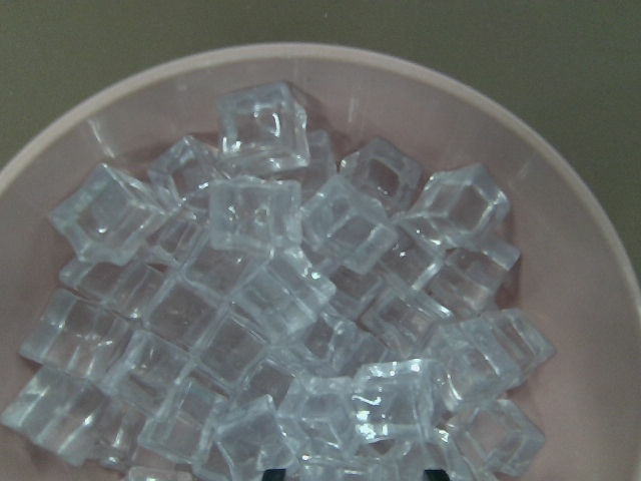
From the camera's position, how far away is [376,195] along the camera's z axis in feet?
0.541

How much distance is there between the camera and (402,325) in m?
0.171

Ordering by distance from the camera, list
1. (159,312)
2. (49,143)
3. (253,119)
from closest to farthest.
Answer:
(49,143) < (253,119) < (159,312)

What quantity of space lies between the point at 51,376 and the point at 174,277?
50 millimetres

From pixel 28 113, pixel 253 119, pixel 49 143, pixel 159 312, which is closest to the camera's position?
pixel 49 143

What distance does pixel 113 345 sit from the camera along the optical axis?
16.0cm

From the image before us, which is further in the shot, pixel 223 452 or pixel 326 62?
pixel 223 452

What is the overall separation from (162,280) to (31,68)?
0.128 m

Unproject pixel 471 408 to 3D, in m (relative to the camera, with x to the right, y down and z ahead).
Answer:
(0.055, 0.061, 0.171)

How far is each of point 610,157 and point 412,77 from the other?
160 millimetres

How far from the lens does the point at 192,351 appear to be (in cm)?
16.6

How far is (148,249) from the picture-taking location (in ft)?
0.499

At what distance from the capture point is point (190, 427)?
0.546ft

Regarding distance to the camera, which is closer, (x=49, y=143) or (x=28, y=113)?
(x=49, y=143)

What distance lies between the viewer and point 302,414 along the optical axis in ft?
0.538

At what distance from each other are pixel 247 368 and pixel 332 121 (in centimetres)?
9.2

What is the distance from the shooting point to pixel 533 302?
0.168m

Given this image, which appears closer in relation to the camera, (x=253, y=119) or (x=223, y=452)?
(x=253, y=119)

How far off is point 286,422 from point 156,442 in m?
0.047

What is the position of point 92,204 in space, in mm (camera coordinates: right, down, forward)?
(-67, -11, 137)

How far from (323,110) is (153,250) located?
0.071 meters

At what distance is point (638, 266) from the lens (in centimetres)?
23.4

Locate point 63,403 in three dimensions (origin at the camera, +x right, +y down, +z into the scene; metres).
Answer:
(-0.084, 0.052, 0.151)
